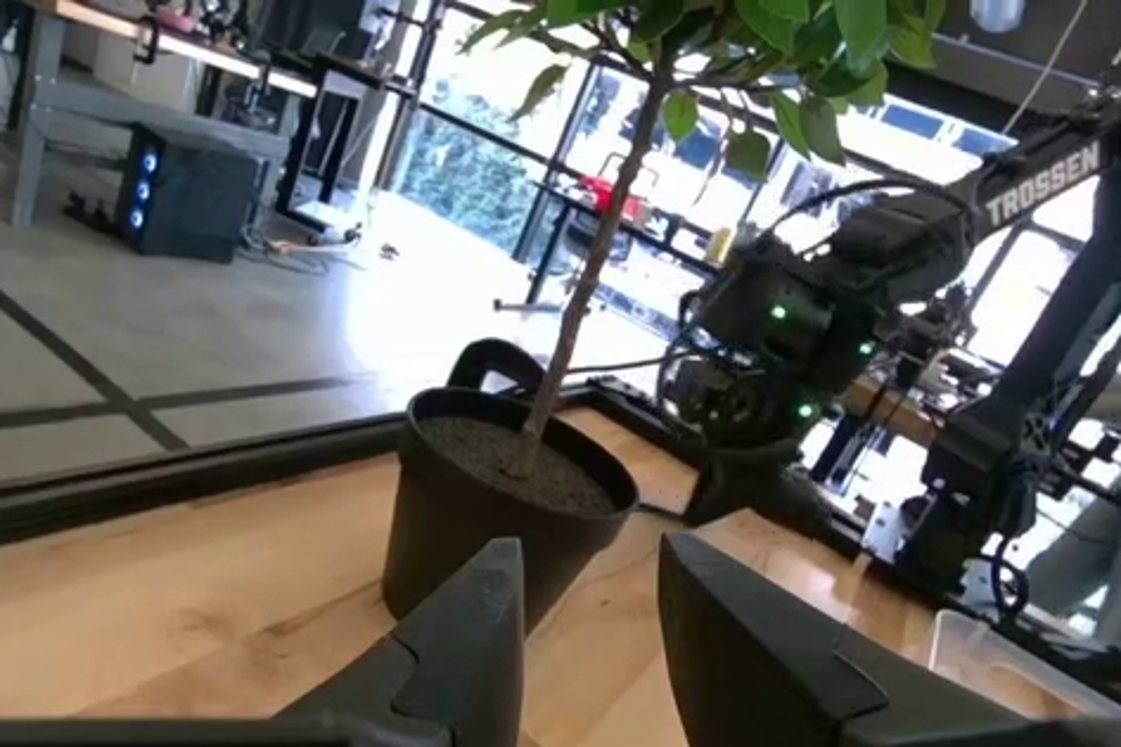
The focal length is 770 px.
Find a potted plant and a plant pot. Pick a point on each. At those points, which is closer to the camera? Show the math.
Potted plant: at (806, 50), depth ≈ 28.4 cm
Plant pot: at (453, 508), depth ≈ 33.6 cm
Comparison: 28.4 < 33.6
Closer: potted plant
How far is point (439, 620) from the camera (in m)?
0.077
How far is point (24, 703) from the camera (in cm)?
26.2
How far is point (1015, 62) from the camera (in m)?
3.197
